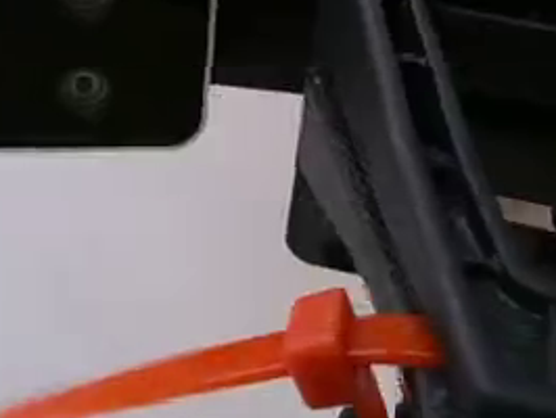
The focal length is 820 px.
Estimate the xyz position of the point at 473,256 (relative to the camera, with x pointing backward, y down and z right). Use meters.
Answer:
(-0.074, 0.004, 0.018)

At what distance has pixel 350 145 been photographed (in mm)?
105

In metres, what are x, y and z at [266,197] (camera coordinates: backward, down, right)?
(-0.895, -0.014, -0.011)

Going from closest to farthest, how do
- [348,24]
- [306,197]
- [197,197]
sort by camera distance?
1. [348,24]
2. [306,197]
3. [197,197]

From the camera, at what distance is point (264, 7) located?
15.2cm

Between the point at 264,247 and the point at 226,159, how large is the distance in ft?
0.359

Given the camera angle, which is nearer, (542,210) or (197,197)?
(542,210)

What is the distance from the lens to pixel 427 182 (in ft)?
0.265

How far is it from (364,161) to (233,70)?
7.1 centimetres

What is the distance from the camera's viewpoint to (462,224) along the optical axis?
7.9 cm

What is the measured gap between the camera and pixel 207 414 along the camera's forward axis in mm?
637

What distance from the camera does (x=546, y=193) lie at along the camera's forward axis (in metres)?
0.115

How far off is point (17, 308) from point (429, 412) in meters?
0.533

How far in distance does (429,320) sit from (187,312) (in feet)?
2.045

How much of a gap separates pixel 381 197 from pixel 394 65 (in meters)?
0.016

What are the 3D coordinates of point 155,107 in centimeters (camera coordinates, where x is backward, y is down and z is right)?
(-14.4, -1.8, -2.1)

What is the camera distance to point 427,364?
0.073 metres

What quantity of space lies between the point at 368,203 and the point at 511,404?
0.035 m

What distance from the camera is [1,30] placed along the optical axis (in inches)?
5.21

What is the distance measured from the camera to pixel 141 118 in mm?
144

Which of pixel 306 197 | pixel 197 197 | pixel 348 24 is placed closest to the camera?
pixel 348 24
